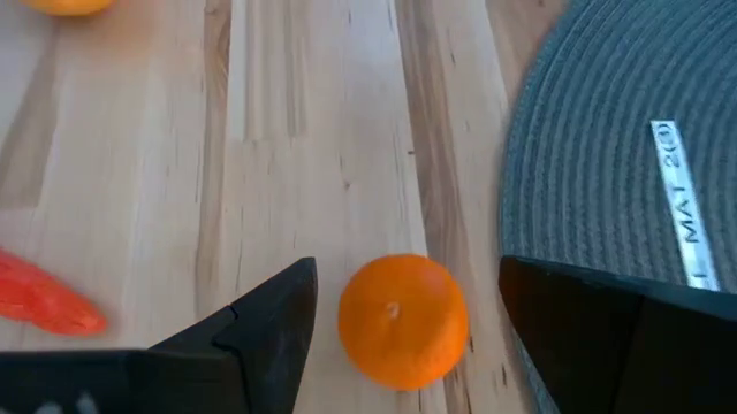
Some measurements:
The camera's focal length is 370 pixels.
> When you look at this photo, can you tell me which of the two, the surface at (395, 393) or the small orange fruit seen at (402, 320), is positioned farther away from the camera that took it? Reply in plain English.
The surface at (395, 393) is deeper.
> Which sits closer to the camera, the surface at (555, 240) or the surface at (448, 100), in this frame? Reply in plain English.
The closer one is the surface at (555, 240).
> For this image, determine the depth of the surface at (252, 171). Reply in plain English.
The camera is 172 millimeters from the surface at (252, 171).
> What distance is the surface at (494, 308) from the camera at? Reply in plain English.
That's 141 millimeters.
